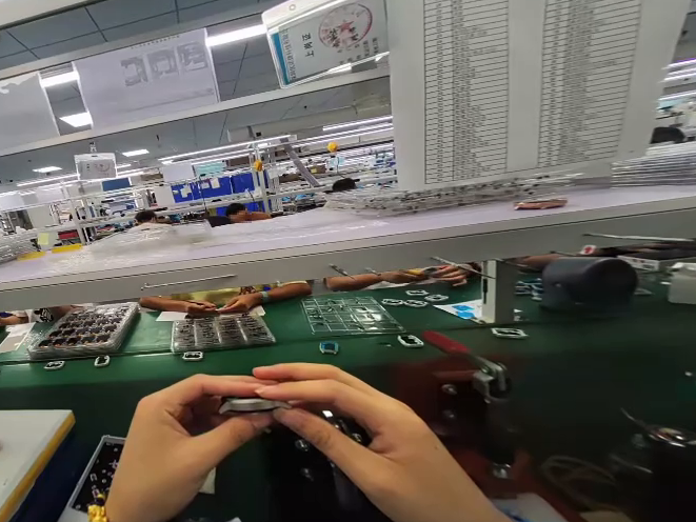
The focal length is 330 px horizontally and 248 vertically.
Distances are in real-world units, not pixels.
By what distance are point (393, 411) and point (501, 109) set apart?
0.332 metres

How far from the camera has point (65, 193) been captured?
102.38 inches

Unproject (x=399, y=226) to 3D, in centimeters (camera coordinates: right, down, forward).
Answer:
(5.3, -5.6, 49.2)

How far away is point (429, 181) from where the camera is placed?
0.390 metres

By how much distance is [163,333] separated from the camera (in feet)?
3.072

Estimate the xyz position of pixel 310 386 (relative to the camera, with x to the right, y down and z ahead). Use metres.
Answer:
(-0.022, 0.108, 0.236)

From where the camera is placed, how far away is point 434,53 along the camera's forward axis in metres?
0.338

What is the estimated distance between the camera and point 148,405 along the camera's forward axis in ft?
0.662

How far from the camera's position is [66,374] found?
629 millimetres

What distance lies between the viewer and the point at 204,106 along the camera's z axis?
0.698 meters

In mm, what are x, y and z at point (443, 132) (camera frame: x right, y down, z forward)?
(72, -148, 368)

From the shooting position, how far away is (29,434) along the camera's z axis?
11.94 inches

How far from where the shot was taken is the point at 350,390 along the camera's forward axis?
0.797 ft
